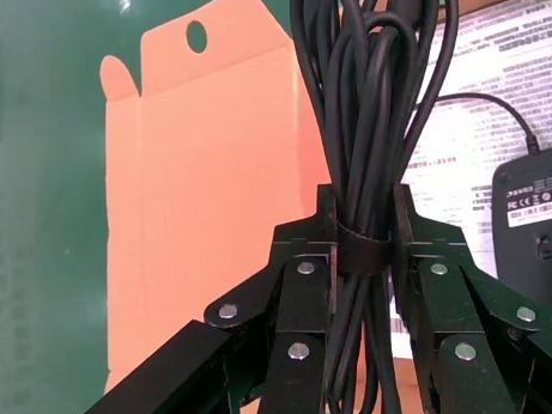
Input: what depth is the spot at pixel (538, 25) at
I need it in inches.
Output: 10.4 inches.
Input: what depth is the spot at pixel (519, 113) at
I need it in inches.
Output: 10.6 inches.
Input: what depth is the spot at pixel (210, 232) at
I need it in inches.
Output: 18.1 inches.
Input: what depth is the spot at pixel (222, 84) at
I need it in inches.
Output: 17.5 inches.
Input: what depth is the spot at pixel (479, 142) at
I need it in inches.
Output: 11.4 inches.
